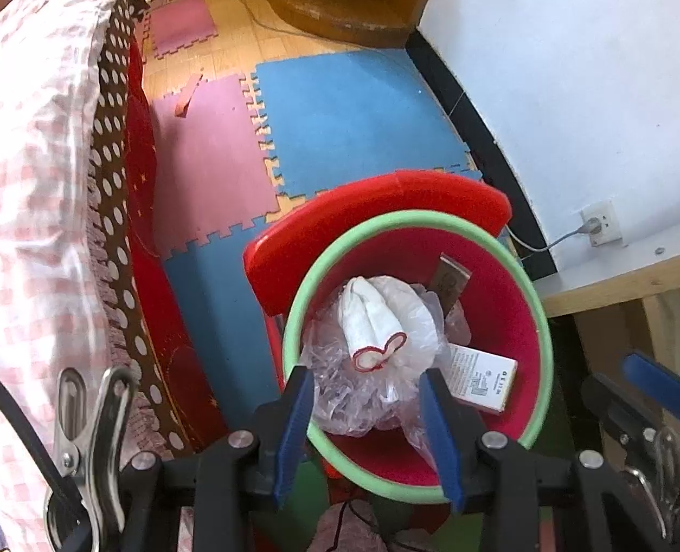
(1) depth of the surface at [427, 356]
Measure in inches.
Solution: 11.3in
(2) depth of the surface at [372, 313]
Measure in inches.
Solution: 11.1in
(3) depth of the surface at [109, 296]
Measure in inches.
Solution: 13.0in
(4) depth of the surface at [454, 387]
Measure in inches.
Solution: 11.9in
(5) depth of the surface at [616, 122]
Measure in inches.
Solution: 16.5in
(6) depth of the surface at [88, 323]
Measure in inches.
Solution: 9.2in
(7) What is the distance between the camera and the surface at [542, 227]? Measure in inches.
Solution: 29.1in
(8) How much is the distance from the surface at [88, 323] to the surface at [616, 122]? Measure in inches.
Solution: 33.3in
